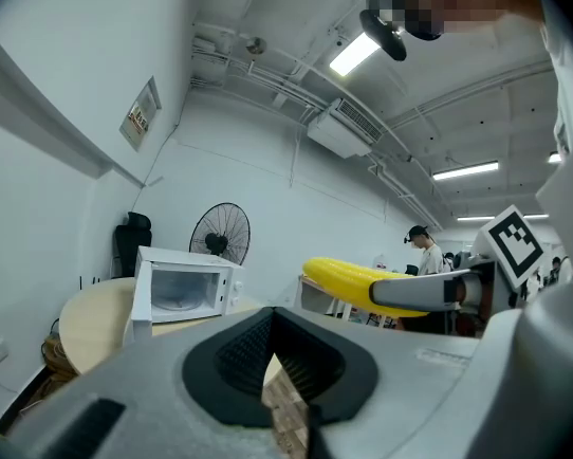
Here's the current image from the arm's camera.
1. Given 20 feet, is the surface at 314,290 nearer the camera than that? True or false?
true
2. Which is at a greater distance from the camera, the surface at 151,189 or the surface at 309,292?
the surface at 309,292
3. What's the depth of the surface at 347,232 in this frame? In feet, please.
around 9.4 feet
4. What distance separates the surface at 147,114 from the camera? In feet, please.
around 3.1 feet
